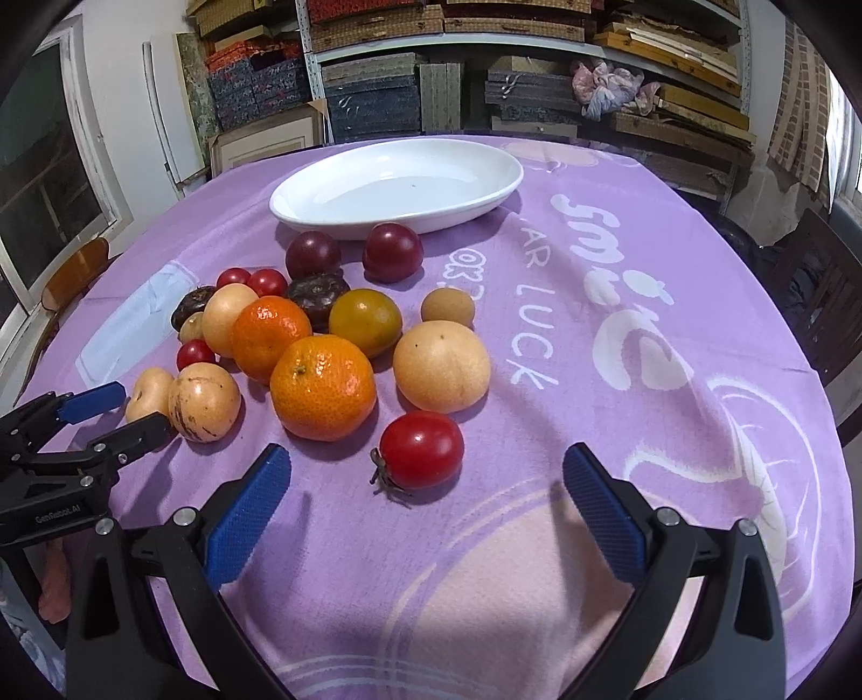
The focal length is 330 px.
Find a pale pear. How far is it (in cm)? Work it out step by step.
Location: (442, 366)
Edges: (393, 366), (491, 366)
Size in pixels = 491 - 393 = 98 px
Real size: about 4.4 cm
Depth = focal length * real size / size in pixels = 330 * 4.4 / 98 = 14.8 cm
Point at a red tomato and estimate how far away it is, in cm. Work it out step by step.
Location: (422, 450)
Edges: (386, 472), (458, 427)
Size in pixels = sqrt((458 - 386)^2 + (472 - 427)^2) = 85 px
Real size: about 3.2 cm
Depth = focal length * real size / size in pixels = 330 * 3.2 / 85 = 12.4 cm
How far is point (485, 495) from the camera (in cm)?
12.8
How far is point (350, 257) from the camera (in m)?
0.251
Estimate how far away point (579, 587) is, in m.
0.095
